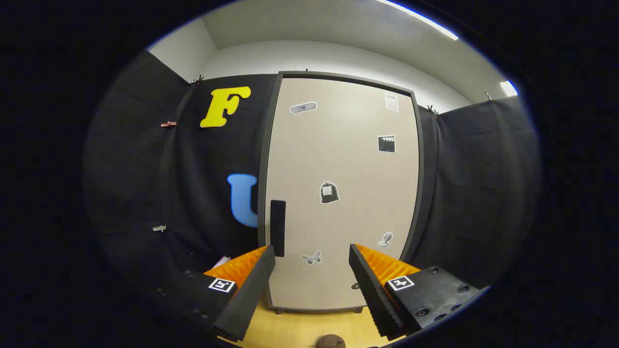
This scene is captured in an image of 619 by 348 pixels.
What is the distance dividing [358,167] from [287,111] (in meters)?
0.217

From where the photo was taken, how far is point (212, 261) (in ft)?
2.133

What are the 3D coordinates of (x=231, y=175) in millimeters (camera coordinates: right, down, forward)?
(-384, -27, 677)

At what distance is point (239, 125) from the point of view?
27.03 inches

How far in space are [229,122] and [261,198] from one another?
0.604 metres

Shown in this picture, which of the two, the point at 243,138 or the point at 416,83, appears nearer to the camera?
the point at 243,138

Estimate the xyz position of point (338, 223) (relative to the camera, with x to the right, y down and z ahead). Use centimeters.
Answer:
(5.5, 10.7, 33.2)

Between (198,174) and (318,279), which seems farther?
(198,174)

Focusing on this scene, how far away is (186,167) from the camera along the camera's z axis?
0.632 meters

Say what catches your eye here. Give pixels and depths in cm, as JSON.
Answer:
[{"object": "dark vertical handle", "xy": [277, 227], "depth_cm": 33.5}, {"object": "shoe cabinet door", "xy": [341, 193], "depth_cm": 33.1}]

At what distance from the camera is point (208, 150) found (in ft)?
2.170

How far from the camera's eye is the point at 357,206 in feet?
1.083

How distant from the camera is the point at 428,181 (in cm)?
88.3

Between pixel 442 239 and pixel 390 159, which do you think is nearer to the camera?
pixel 390 159

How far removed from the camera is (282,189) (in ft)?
1.094

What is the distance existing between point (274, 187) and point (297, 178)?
0.055 m

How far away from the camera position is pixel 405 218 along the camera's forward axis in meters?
0.328

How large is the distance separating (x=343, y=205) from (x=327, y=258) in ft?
0.509
